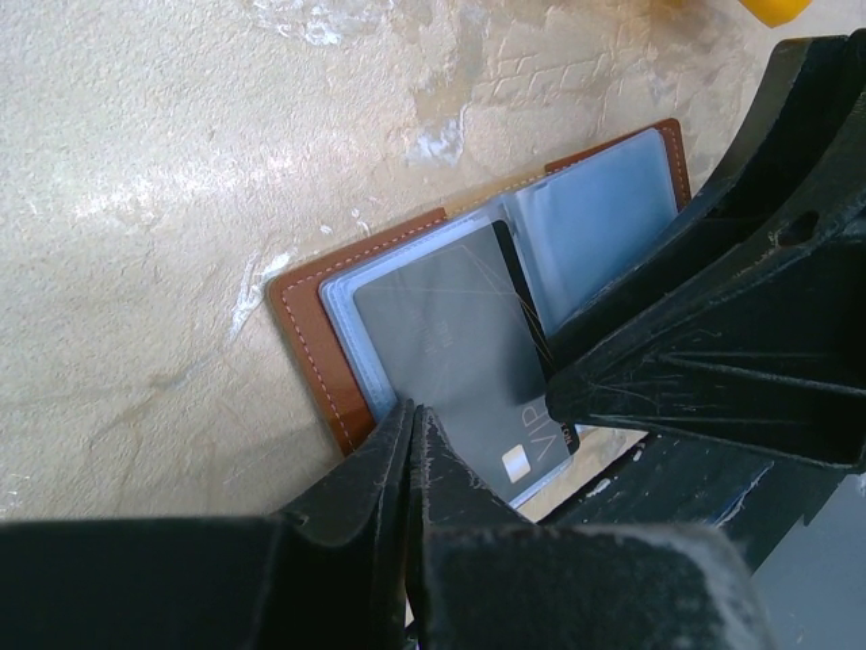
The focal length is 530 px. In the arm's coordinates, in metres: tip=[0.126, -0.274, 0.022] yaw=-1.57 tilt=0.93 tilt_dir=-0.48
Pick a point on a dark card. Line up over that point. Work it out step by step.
Dark card: at (453, 332)
Where the gripper would land: (394, 409)
Error right in the image ≈ 0.015 m
Error up in the image ≈ 0.023 m
Image right, in the arm's axes = (cos(yaw), sin(yaw)) = (cos(-1.57), sin(-1.57)) = (0.001, -1.000)
Image up, in the arm's axes = (-sin(yaw), cos(yaw)) = (1.000, 0.001)
Move = error right × image right + error up × image up = 0.015 × (0.001, -1.000) + 0.023 × (1.000, 0.001) = (0.023, -0.015) m
Target = tip + move = (0.126, -0.274) + (0.023, -0.015) = (0.149, -0.289) m
Length of the move = √(0.023² + (-0.015)²) = 0.027 m
Already lined up (within 0.02 m)? 0.027 ≥ 0.02, so no
